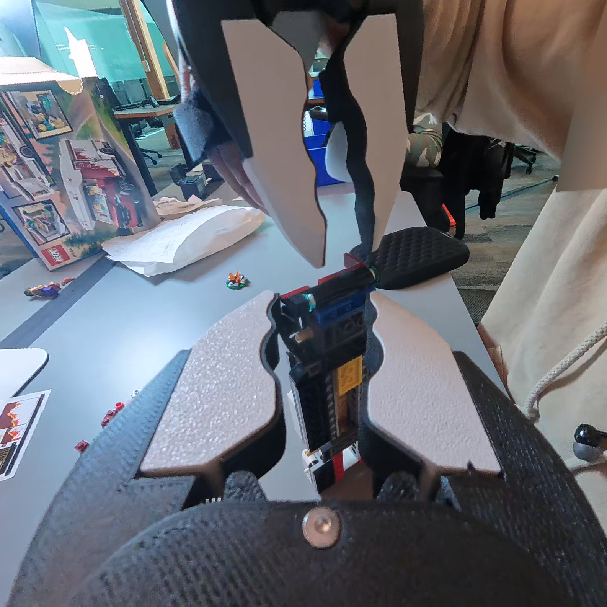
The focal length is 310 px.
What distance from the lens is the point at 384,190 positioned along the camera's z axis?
0.141 metres

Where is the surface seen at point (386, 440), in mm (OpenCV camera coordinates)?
(19, 30, 66)

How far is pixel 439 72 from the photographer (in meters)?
0.278

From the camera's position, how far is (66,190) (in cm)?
56.4

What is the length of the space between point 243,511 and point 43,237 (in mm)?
682

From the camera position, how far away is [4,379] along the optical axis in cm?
37.1

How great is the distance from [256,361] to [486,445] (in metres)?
0.061

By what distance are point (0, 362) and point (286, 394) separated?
1.166 ft

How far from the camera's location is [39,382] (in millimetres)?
364

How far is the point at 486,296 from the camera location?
508 mm

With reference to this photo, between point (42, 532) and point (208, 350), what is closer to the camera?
point (42, 532)

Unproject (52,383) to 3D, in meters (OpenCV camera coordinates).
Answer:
(-0.277, 0.090, 0.360)

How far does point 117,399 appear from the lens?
1.086 ft

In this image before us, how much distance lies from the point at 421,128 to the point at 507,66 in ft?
3.058

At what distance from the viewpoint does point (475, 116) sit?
31.1 centimetres

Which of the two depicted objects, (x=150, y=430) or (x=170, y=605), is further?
(x=150, y=430)

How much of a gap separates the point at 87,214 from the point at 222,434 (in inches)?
26.50

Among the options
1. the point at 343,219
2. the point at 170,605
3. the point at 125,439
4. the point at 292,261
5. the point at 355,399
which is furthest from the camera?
the point at 343,219

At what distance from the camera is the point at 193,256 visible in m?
0.537

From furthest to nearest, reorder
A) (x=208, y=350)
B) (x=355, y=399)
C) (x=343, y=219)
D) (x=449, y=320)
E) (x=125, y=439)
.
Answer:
1. (x=343, y=219)
2. (x=449, y=320)
3. (x=355, y=399)
4. (x=208, y=350)
5. (x=125, y=439)

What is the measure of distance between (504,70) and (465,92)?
3.8 centimetres

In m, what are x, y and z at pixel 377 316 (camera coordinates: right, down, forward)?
(0.027, 0.005, 0.108)

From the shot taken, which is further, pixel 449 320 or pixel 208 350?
pixel 449 320
